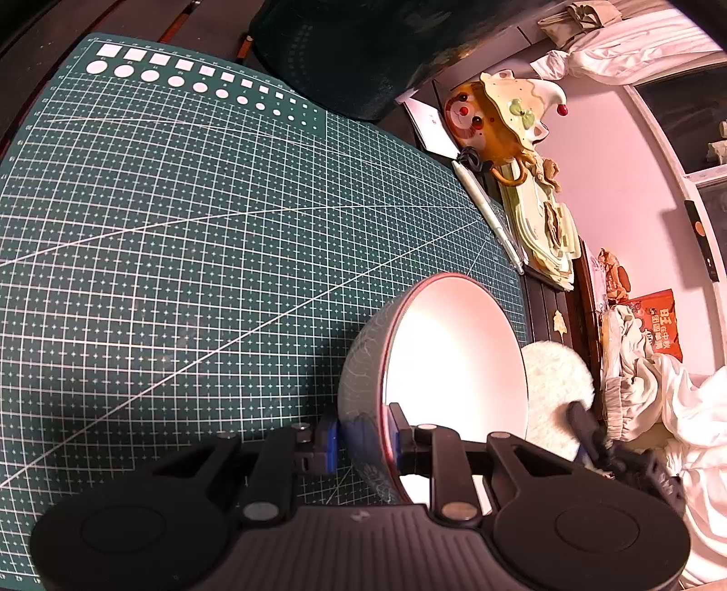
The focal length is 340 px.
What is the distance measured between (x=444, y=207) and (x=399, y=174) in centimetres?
4.6

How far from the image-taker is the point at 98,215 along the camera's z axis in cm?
8.8

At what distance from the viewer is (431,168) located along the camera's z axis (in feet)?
0.77

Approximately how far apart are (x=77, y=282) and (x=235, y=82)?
13.0cm

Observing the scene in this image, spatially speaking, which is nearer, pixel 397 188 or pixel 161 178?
pixel 161 178

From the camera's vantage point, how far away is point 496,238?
0.919ft

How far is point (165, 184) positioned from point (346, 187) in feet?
0.31

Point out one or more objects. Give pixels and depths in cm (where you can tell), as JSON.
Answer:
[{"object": "green cutting mat", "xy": [182, 218]}, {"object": "bowl", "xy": [450, 359]}, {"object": "pen", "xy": [491, 218], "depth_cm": 27.3}, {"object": "round pale-yellow sponge", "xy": [557, 387]}, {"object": "clown-shaped ceramic jar", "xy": [500, 123]}]

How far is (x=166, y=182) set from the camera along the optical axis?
0.11 m

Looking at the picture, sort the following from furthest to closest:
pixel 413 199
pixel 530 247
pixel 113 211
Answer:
pixel 530 247
pixel 413 199
pixel 113 211

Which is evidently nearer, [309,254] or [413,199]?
[309,254]

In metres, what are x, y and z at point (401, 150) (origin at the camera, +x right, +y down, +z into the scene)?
(0.027, -0.129, 0.215)

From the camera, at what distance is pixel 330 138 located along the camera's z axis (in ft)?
0.56

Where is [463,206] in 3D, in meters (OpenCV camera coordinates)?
(0.080, -0.101, 0.252)

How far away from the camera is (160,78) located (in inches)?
4.14

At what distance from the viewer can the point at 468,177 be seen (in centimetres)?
26.1

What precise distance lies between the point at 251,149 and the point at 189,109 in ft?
0.12

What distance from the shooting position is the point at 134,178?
9.8 cm
